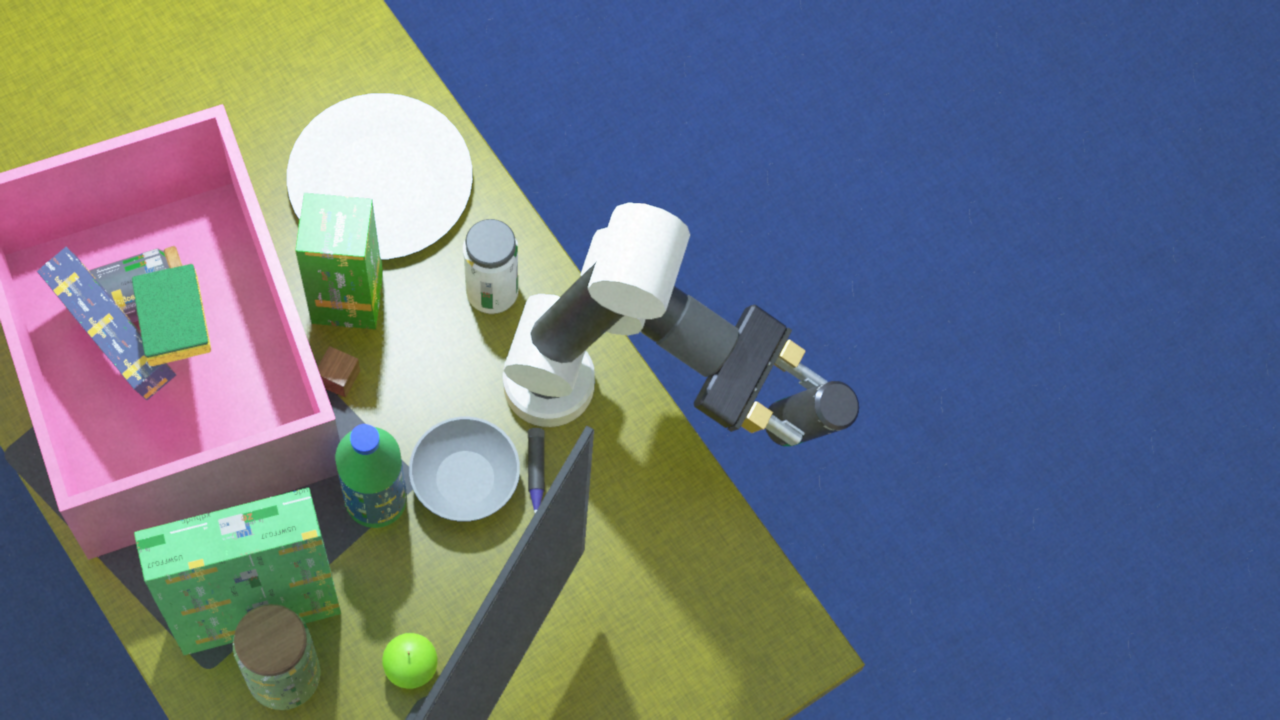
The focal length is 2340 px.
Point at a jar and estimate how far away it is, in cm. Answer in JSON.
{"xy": [491, 266], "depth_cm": 260.1}
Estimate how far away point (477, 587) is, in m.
2.599
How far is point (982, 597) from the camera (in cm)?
326.2
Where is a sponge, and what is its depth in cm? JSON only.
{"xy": [171, 314], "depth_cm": 254.2}
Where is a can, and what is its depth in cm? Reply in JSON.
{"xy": [817, 411], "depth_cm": 247.3}
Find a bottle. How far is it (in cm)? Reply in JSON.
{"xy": [371, 476], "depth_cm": 248.2}
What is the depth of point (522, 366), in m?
2.542
